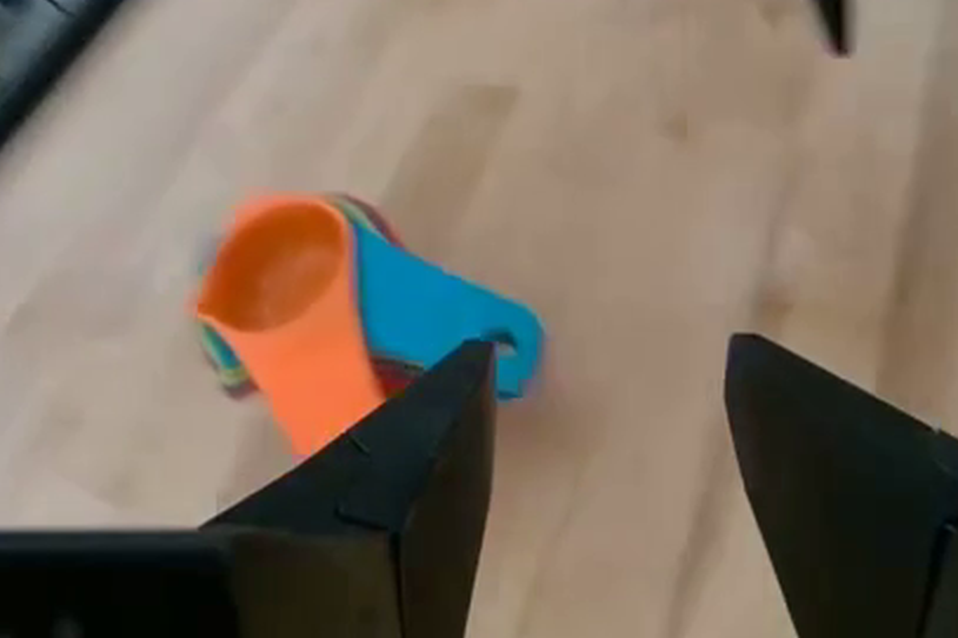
1. Which way — right or left — should the gripper move to line up with the orange cup at x=278, y=300?
left
2. Is the light blue handle at x=424, y=309 to the right of the fingers? True or false?
False
